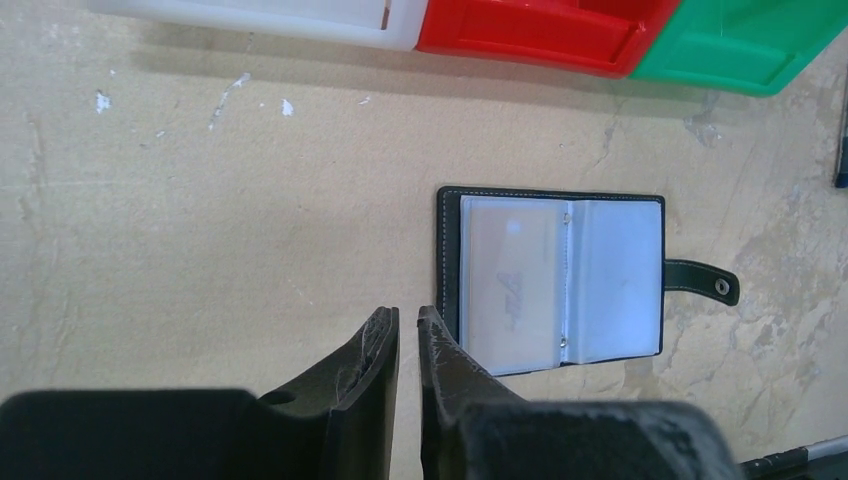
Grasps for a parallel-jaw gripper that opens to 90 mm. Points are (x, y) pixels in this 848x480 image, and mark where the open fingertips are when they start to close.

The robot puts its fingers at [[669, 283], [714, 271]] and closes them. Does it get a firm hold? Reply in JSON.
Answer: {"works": true}

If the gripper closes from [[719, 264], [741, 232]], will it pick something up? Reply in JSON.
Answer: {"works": false, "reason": "misses"}

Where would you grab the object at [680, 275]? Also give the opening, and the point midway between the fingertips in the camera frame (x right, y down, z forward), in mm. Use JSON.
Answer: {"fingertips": [[688, 321], [692, 240]], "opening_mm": 53, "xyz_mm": [170, 24, 279]}

